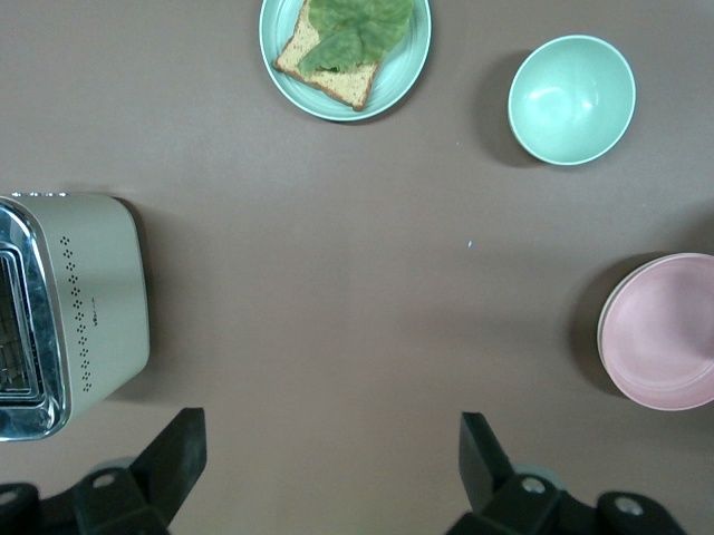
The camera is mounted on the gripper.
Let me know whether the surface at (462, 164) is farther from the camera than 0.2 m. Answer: yep
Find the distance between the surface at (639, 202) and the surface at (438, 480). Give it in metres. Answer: 0.46
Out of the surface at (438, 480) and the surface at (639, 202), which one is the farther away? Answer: surface at (438, 480)
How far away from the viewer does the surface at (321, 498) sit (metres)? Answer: 0.63
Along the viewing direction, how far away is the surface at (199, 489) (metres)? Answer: 0.64
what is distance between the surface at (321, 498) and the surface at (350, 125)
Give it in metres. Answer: 0.52
